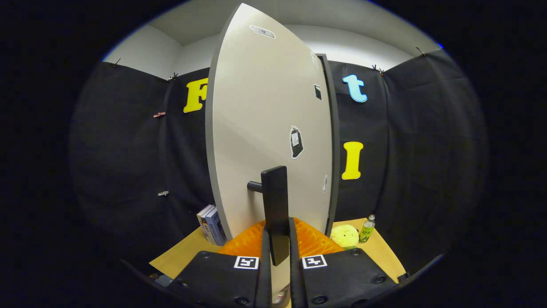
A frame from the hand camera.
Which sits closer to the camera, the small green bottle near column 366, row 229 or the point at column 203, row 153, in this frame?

The small green bottle near column 366, row 229, by the look of it.

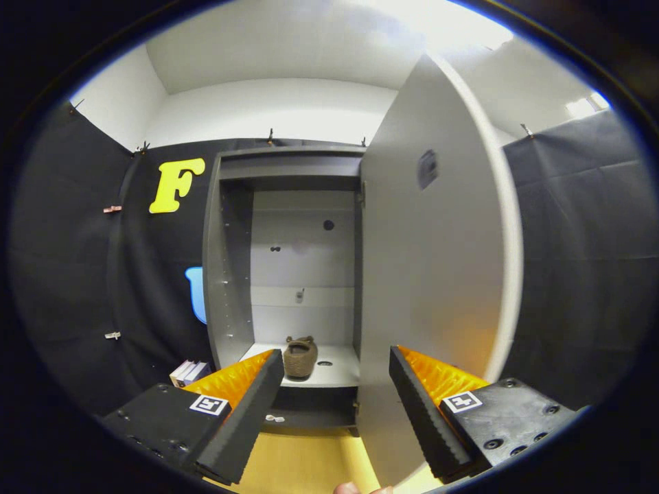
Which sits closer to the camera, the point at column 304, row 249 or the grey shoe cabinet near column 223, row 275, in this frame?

The grey shoe cabinet near column 223, row 275, by the look of it.

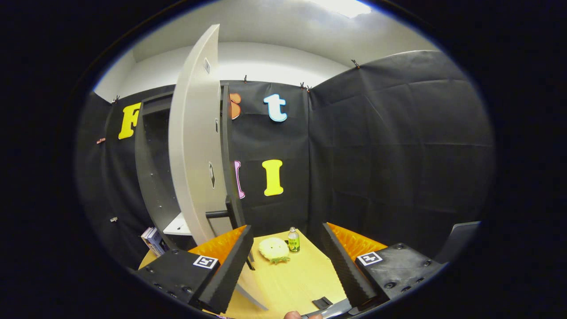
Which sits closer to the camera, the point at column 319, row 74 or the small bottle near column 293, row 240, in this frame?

The small bottle near column 293, row 240, by the look of it.

